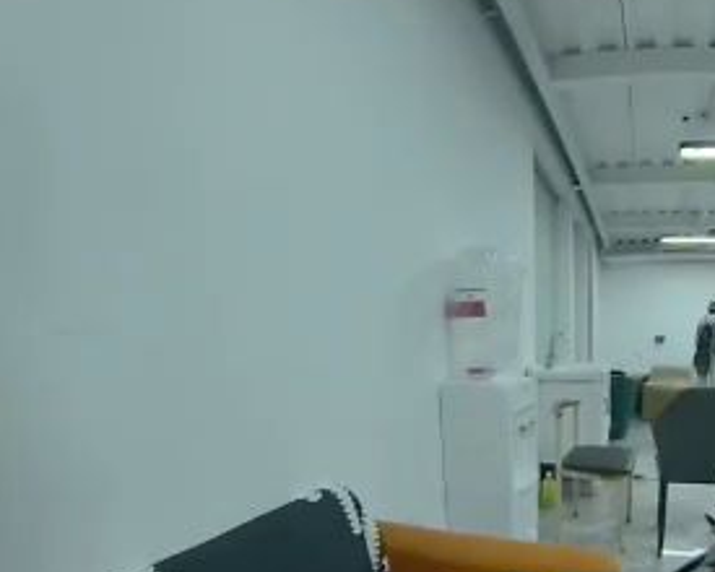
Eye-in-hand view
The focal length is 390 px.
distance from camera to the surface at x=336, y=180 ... 43 in
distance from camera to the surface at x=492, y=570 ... 26 in
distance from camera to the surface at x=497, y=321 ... 53 in
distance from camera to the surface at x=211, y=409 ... 30 in
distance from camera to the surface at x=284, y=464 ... 33 in
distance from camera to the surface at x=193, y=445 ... 28 in
